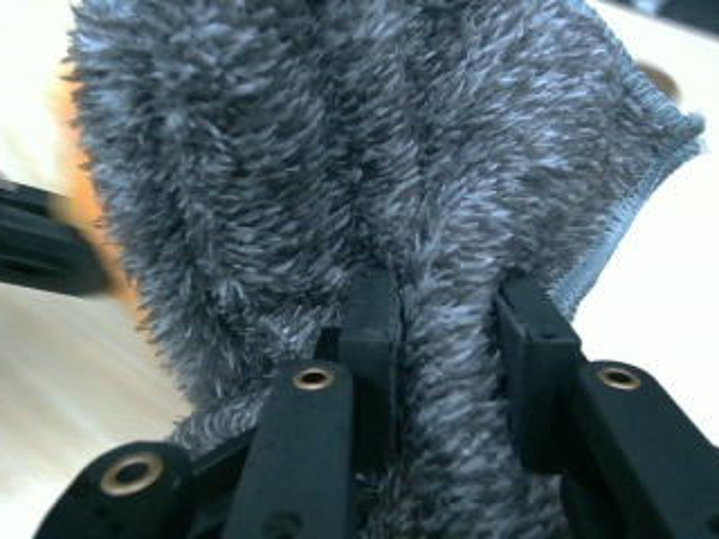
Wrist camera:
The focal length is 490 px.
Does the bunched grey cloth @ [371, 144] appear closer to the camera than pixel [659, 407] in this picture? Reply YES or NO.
NO
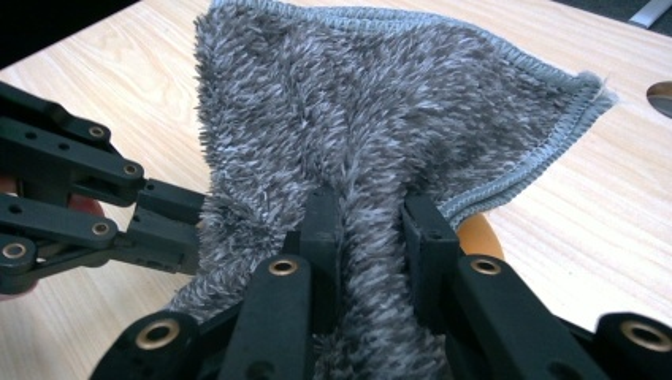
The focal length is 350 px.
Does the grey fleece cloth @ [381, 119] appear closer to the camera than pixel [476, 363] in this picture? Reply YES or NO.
NO
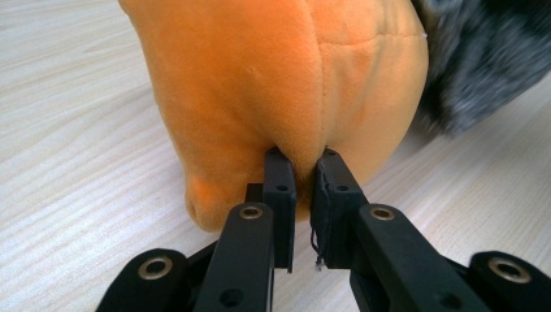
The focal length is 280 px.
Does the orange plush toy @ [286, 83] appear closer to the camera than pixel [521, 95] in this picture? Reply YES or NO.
YES
